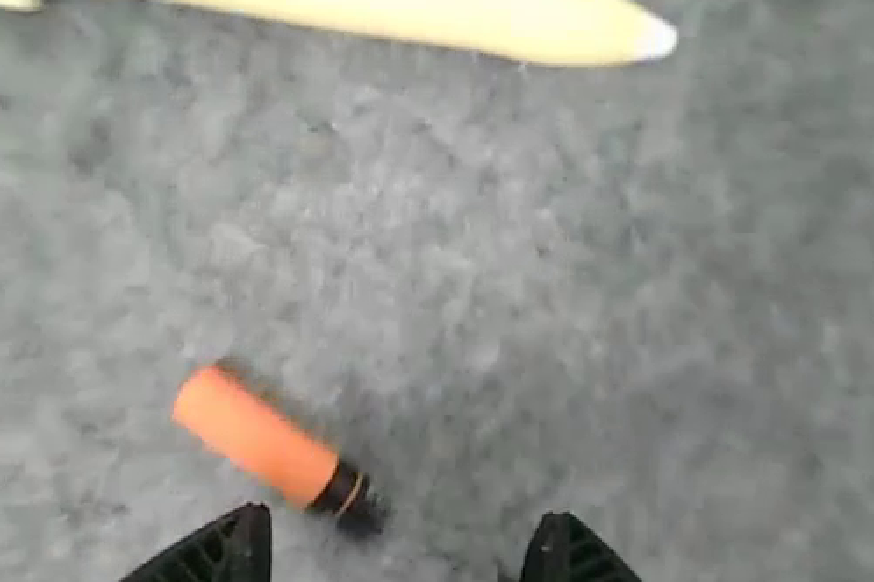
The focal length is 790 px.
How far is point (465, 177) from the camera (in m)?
0.120
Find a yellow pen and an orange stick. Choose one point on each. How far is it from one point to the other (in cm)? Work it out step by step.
Yellow pen: pixel (367, 7), depth ≈ 10.9 cm
Orange stick: pixel (264, 440), depth ≈ 12.5 cm
Gap across the image ≈ 6.2 cm
Depth gap = 12.5 - 10.9 = 1.6 cm
Total distance = sqrt(gap across the image^2 + depth gap^2) = sqrt(6.2^2 + 1.6^2) = 6.4 cm
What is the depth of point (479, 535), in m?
0.138
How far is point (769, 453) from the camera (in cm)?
13.6
